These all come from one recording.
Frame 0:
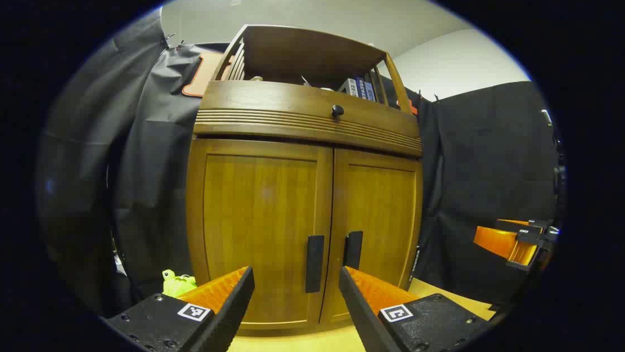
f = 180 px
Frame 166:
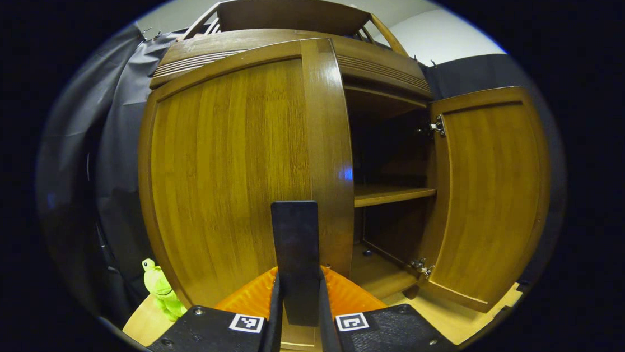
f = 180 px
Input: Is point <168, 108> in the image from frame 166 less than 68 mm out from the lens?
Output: no
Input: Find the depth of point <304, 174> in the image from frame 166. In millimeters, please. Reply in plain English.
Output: Point <304, 174> in the image from frame 166 lies at roughly 134 mm from the camera.
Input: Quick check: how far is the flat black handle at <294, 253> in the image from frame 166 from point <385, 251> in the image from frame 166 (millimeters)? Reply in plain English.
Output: The flat black handle at <294, 253> in the image from frame 166 and point <385, 251> in the image from frame 166 are 533 mm apart.
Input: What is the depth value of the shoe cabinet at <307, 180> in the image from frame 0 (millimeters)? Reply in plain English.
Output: The z-distance from the camera to the shoe cabinet at <307, 180> in the image from frame 0 is 319 mm.
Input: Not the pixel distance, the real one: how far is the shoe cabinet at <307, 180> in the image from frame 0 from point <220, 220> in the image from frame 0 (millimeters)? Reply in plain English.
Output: The real-world distance between the shoe cabinet at <307, 180> in the image from frame 0 and point <220, 220> in the image from frame 0 is approximately 172 mm.
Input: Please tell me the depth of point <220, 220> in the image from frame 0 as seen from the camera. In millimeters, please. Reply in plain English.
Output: The distance between the lens and point <220, 220> in the image from frame 0 is 261 mm.
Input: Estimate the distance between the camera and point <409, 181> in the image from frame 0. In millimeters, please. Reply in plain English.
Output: From the lens, point <409, 181> in the image from frame 0 is about 394 mm away.
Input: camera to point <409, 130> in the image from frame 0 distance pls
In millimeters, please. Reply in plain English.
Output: Measured from the camera, point <409, 130> in the image from frame 0 is 409 mm away.
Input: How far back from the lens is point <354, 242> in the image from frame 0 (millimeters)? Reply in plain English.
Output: The scene depth at point <354, 242> in the image from frame 0 is 302 mm.
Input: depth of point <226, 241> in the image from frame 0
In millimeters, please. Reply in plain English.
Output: Along the camera's viewing axis, point <226, 241> in the image from frame 0 is 259 mm out.
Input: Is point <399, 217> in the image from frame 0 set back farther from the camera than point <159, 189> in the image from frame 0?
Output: no
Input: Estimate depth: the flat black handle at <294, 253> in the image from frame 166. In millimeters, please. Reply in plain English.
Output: The camera sees the flat black handle at <294, 253> in the image from frame 166 at a depth of 101 mm.
